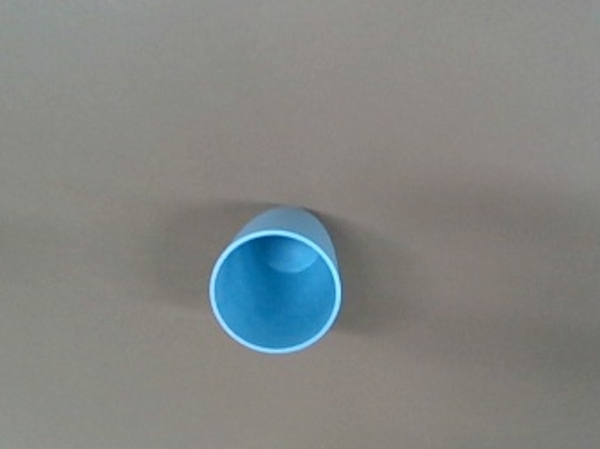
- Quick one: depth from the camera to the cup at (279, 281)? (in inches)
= 19.9
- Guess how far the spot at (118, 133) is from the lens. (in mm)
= 493
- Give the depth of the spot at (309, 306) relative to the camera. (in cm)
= 46.9
